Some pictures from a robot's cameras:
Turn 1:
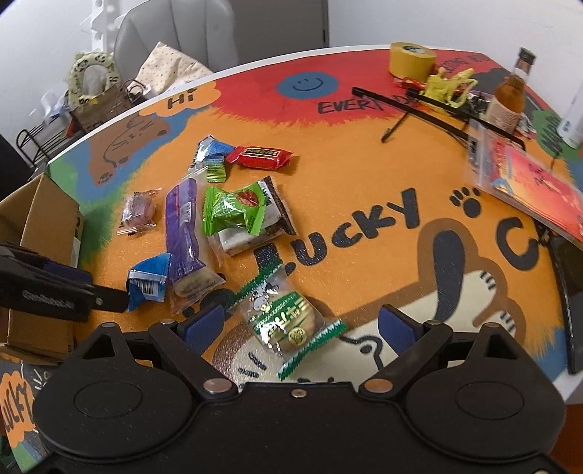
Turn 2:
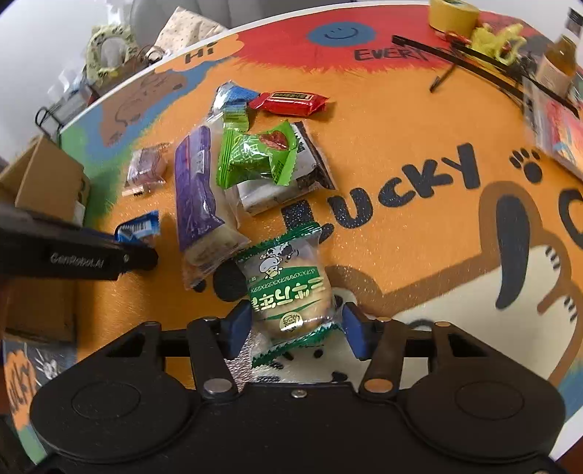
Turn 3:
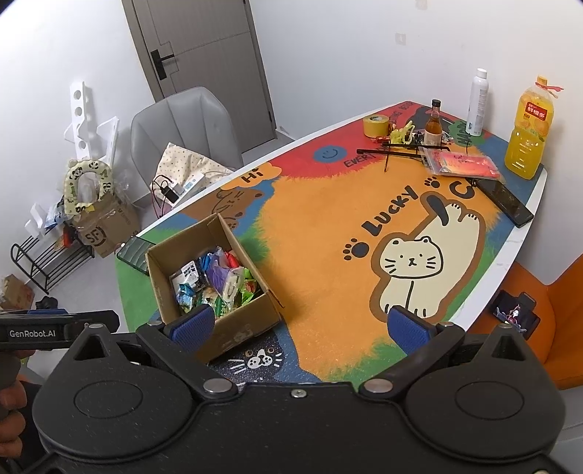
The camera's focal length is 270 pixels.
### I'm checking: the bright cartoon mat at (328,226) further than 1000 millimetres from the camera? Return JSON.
{"result": false}

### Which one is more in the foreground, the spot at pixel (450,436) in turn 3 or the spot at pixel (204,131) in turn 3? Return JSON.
{"result": "spot at pixel (450,436) in turn 3"}

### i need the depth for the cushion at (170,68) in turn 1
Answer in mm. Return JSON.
{"result_mm": 767}

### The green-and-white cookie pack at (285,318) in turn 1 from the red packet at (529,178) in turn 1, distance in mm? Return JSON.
{"result_mm": 331}

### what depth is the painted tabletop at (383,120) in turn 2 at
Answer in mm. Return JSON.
{"result_mm": 223}

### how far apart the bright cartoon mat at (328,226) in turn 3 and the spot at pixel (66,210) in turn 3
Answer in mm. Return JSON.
{"result_mm": 1773}

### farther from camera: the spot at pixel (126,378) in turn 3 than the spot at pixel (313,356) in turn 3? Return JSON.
{"result": false}

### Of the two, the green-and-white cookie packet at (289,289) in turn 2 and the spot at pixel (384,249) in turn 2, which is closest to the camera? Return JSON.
{"result": "green-and-white cookie packet at (289,289) in turn 2"}

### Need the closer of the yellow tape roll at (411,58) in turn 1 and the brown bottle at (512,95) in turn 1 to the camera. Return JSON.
{"result": "brown bottle"}

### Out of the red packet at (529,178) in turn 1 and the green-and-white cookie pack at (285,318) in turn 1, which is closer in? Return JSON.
{"result": "green-and-white cookie pack"}

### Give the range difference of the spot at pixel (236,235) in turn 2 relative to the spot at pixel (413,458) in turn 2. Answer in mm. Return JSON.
{"result_mm": 147}

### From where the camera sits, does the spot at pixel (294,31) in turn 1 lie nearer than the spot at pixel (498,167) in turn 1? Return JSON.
{"result": false}

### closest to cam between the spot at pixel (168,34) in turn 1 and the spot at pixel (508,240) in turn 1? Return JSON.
{"result": "spot at pixel (508,240) in turn 1"}

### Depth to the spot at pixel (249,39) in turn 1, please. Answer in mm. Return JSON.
{"result_mm": 1532}

